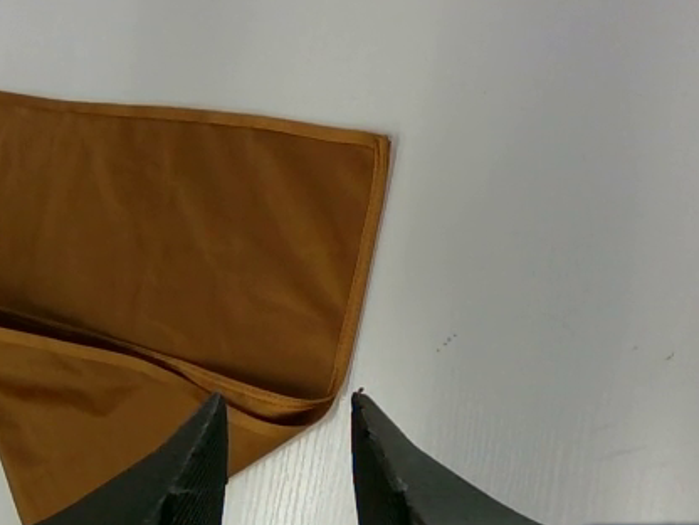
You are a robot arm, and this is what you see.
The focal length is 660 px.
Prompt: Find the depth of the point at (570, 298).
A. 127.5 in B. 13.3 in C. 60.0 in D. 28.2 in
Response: B.

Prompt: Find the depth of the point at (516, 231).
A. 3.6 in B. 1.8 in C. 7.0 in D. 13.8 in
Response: D.

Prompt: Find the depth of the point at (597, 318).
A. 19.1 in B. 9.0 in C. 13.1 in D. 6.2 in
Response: C.

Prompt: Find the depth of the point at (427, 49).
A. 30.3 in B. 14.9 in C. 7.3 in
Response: B.

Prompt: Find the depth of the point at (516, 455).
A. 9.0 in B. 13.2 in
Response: B.

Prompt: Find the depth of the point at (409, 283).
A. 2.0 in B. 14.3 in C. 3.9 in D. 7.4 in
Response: B.

